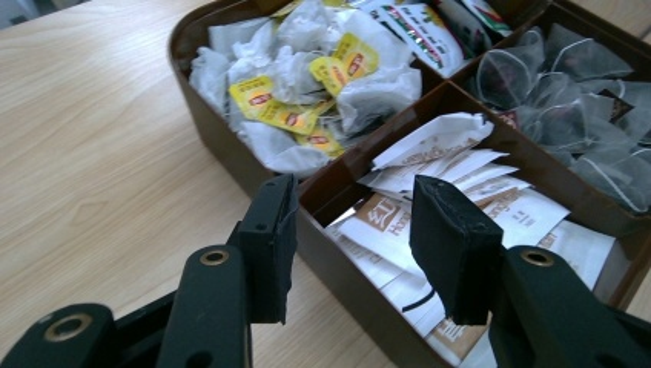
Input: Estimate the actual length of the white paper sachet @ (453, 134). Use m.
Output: 0.06 m
